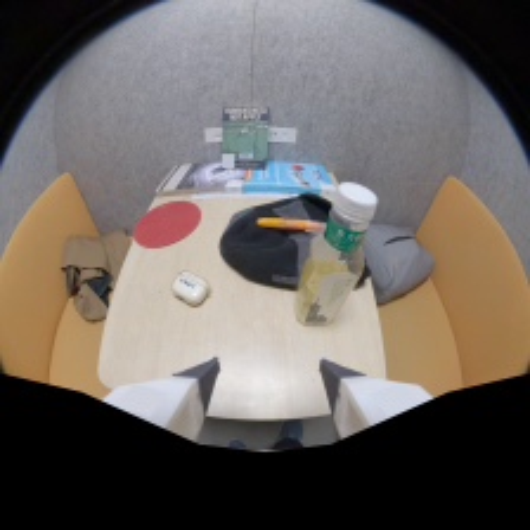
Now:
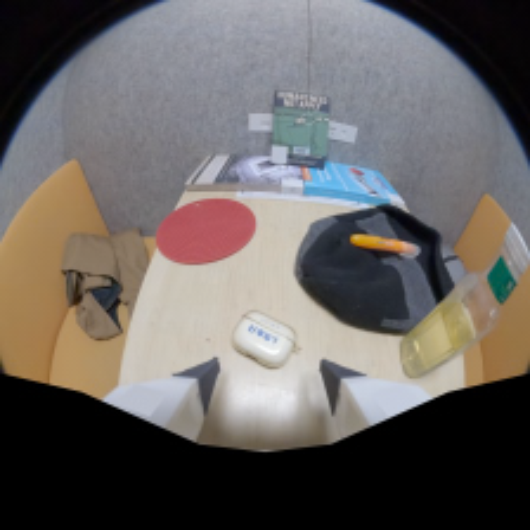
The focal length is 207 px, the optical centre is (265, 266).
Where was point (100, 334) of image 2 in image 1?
[95, 316]
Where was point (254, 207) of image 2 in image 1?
[202, 205]
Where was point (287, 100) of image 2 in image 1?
[232, 115]
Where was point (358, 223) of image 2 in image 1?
[274, 210]
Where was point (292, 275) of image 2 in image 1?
[217, 250]
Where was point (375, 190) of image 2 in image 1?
[307, 182]
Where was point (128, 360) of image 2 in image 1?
[112, 309]
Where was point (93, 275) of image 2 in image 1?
[88, 268]
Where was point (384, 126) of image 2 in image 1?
[323, 124]
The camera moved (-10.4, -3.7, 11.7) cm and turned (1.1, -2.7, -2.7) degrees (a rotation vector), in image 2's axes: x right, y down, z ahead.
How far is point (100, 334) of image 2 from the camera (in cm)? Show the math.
In image 1: (95, 316)
Lens distortion: too large to triangulate
Estimated depth ≈ 42.0 cm
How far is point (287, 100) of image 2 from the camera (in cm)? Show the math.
In image 1: (232, 115)
Lens distortion: too large to triangulate
Estimated depth ≈ 37.2 cm
